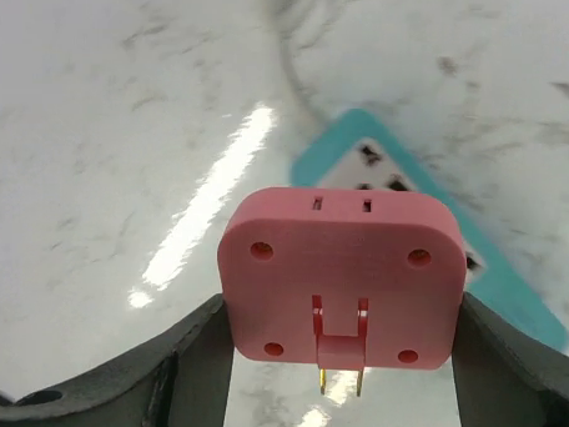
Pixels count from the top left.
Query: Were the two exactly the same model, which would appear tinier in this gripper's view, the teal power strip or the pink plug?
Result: the teal power strip
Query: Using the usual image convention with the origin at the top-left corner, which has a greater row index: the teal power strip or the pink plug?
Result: the pink plug
